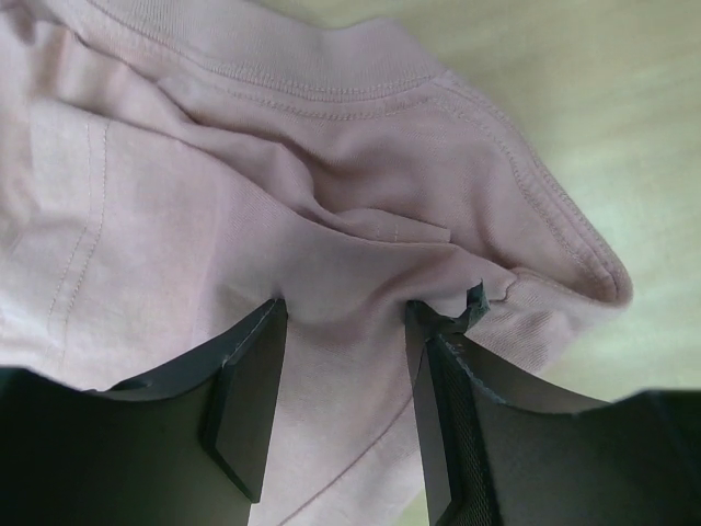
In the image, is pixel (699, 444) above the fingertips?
No
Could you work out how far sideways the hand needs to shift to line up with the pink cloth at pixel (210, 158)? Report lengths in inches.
Left: 1.8 inches
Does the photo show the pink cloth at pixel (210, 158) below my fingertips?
No
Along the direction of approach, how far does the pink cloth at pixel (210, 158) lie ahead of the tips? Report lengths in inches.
1.6 inches
